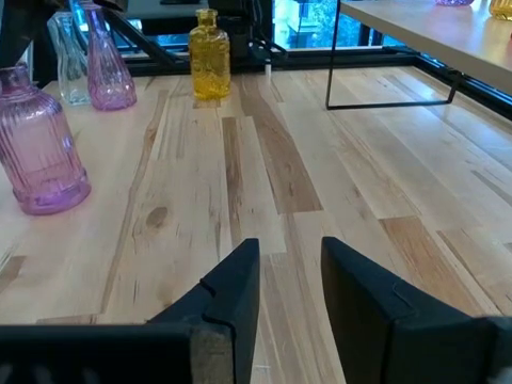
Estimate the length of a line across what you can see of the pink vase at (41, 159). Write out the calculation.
Physical span ~ 12.6 cm
Endpoints: (1, 68), (63, 209)
Apparent span = sqrt((63 - 1)**2 + (209 - 68)**2) = 154 px
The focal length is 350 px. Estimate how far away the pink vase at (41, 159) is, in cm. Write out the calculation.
Depth = focal length * physical span / apparent span = 350 * 12.6 / 154 = 28.6 cm
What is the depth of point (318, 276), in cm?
25.8
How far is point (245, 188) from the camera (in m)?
0.356
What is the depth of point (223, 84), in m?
0.568
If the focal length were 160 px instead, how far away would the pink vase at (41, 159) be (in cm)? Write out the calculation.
Depth = focal length * physical span / apparent span = 160 * 12.6 / 154 = 13.1 cm
